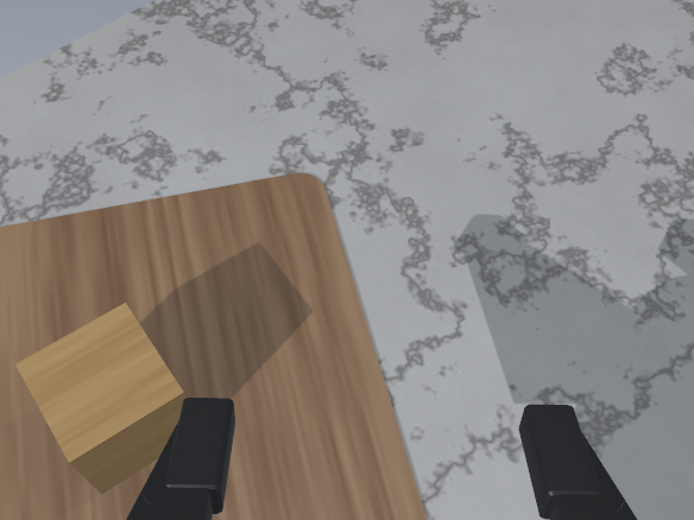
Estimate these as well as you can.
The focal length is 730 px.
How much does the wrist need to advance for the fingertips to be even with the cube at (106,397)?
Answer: 2.7 cm
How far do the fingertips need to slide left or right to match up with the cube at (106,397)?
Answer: Left 6.2 cm
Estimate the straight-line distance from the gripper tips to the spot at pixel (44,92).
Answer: 19.1 cm
